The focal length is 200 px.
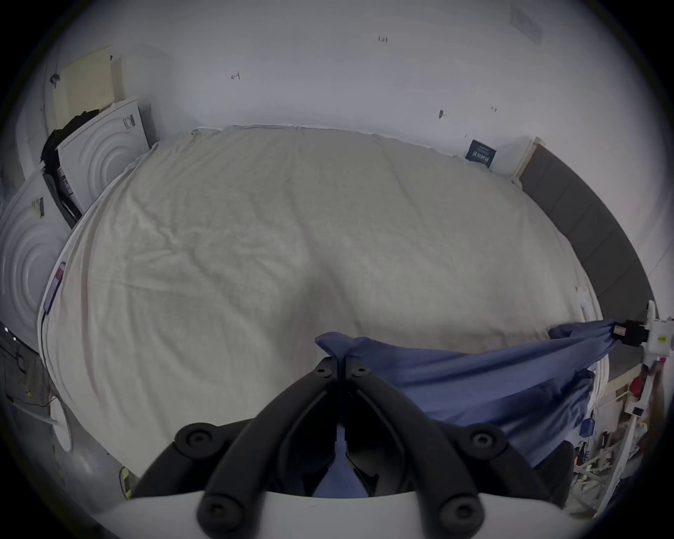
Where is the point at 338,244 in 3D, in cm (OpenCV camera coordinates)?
(0.1, -4.1, 31.5)

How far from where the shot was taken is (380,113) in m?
0.719

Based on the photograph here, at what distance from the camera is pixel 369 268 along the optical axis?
0.972ft

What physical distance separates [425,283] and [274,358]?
0.795 feet

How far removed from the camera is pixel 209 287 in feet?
0.820

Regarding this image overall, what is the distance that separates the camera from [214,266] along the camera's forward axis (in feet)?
0.882

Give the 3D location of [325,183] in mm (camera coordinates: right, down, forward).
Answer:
(-26, -194, 417)

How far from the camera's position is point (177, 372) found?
0.588 feet

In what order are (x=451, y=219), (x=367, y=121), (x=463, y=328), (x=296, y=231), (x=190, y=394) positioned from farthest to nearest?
(x=367, y=121) > (x=451, y=219) > (x=296, y=231) > (x=463, y=328) > (x=190, y=394)

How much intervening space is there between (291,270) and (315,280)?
0.122 ft

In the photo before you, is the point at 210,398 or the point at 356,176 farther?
the point at 356,176

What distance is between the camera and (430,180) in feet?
1.661

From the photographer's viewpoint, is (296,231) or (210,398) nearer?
(210,398)

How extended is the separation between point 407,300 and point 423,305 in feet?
0.090

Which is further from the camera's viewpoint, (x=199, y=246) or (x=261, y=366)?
(x=199, y=246)

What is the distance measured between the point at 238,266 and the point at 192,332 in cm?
11.8

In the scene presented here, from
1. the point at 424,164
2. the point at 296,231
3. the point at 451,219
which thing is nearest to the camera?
the point at 296,231

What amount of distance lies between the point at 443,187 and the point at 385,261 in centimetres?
37.6

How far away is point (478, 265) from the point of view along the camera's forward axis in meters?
0.333

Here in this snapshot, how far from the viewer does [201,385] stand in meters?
0.179

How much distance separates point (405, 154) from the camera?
1.987 feet

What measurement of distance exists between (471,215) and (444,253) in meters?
0.207

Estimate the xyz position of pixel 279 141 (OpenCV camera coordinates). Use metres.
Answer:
(-0.193, -0.430, 0.560)
